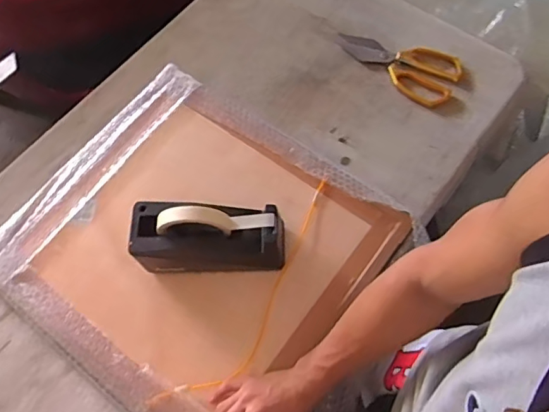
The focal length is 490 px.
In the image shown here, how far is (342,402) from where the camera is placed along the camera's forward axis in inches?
26.42

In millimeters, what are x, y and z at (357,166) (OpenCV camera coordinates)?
(133, -64, 792)

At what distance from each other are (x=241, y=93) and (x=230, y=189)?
18.4cm

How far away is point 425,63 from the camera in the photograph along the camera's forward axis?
869 millimetres

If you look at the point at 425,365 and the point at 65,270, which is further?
the point at 65,270

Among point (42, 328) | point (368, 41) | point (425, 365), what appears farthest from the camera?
point (368, 41)

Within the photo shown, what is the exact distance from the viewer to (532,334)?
258 mm

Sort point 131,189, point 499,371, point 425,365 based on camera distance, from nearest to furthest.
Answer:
point 499,371 → point 425,365 → point 131,189

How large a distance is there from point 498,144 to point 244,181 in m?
0.572

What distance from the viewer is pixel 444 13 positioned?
1106mm

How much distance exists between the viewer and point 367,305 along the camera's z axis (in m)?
0.521

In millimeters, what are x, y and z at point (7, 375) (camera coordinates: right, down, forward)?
(-376, 239, 692)

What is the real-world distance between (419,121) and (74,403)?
2.242ft

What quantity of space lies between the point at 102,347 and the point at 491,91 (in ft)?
2.443

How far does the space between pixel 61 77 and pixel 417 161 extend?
108.2 cm

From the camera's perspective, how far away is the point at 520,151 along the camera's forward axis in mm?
1034

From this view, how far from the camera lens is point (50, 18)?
4.206 feet

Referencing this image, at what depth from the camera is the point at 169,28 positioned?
96.9 centimetres

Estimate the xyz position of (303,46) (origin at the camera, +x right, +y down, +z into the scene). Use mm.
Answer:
(53, -296, 910)

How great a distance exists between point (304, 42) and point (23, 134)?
53.16 inches

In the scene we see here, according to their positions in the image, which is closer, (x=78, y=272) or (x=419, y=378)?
(x=419, y=378)

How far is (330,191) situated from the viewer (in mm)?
756

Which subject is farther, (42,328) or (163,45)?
(163,45)
